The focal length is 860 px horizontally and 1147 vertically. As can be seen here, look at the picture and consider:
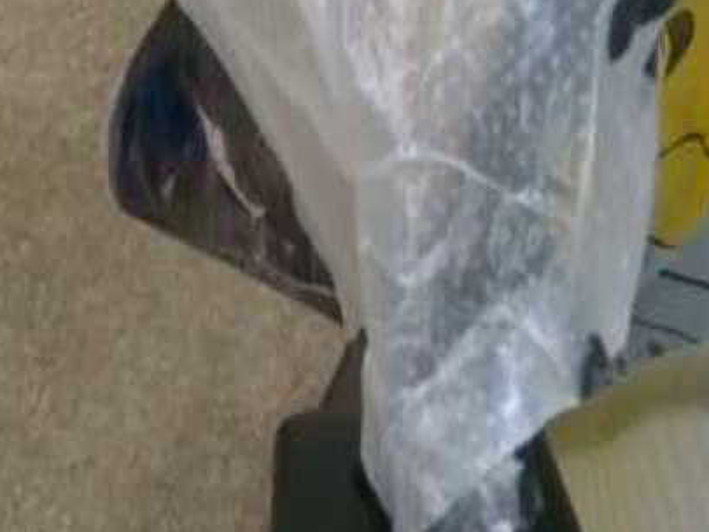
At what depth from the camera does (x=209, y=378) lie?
0.34 m

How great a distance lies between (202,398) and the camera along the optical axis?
0.34 m

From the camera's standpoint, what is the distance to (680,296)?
197 mm

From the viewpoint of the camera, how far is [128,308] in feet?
1.13

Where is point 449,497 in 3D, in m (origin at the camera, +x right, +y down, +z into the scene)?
(0.011, 0.021, 0.102)

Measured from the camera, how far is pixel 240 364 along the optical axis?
34.8 centimetres

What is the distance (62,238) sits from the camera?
34.6 cm

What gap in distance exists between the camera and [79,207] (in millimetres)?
352

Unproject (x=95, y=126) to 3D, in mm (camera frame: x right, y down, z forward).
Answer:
(-110, -44, 365)

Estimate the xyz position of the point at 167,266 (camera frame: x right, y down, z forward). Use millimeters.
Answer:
(-78, 1, 354)

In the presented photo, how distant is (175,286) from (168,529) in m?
0.08

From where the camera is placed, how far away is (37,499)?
31.1 centimetres

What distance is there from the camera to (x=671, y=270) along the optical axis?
193mm
